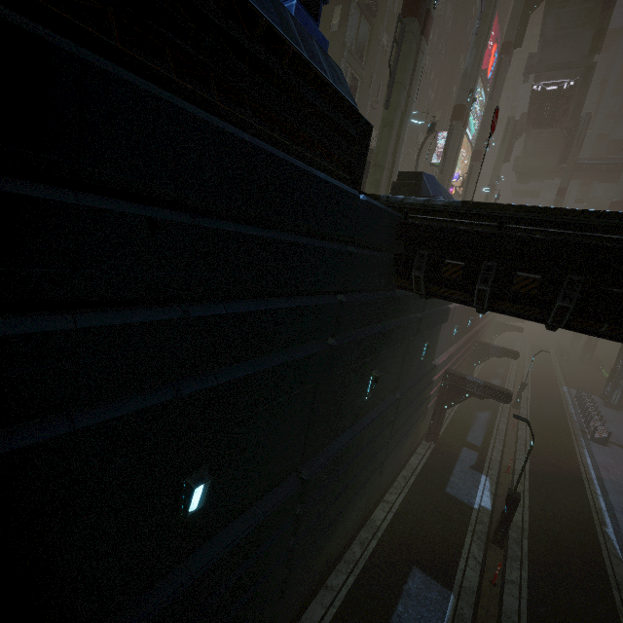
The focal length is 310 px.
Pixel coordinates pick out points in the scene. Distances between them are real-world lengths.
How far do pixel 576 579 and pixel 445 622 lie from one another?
6626 millimetres

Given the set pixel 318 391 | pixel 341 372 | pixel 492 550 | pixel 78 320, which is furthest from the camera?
pixel 492 550

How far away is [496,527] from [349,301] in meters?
13.5

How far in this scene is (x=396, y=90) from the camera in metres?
14.2

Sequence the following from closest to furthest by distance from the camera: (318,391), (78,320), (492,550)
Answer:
(78,320)
(318,391)
(492,550)

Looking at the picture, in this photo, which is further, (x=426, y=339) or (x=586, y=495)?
(x=586, y=495)

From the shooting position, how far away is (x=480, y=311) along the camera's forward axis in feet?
23.1

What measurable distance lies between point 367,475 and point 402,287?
23.0 ft

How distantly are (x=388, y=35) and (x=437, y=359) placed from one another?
25191 millimetres

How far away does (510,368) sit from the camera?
130 feet

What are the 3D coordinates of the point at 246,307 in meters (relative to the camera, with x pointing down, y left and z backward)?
(-0.06, 0.83, -3.99)

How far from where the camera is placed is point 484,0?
67.9 feet

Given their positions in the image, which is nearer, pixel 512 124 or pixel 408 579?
pixel 408 579

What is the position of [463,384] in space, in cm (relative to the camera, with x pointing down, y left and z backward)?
(427, -897, -1834)

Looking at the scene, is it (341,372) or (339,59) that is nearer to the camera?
(341,372)

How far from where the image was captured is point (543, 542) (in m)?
13.8

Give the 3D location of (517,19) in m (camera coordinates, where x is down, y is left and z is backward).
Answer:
(-25.61, -18.08, -27.36)

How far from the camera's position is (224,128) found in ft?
9.98

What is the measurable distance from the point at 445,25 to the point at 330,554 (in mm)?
44882

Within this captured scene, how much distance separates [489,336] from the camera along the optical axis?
144 ft

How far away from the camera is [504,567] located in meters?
12.3

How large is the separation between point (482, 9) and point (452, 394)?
25423 mm

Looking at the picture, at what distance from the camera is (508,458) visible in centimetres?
1970
